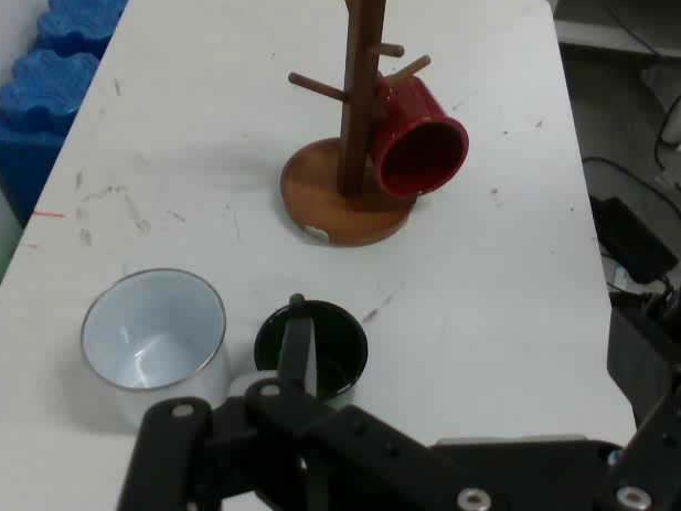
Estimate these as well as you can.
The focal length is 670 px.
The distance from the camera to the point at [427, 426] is 535 mm.
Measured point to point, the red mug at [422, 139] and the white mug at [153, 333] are 307 mm apart.
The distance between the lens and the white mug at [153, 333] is 521 mm.
